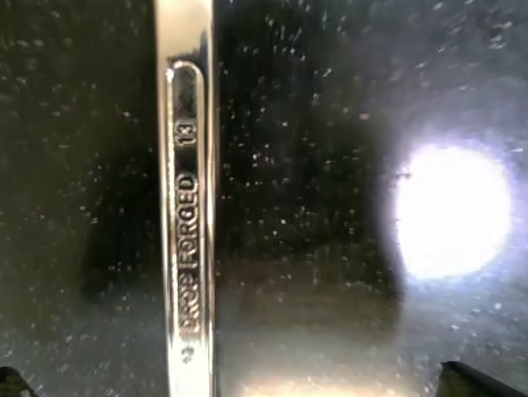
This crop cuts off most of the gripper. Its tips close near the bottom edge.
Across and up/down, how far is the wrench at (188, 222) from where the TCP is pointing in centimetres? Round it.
1 left and 3 up
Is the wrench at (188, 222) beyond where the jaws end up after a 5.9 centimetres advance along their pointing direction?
No
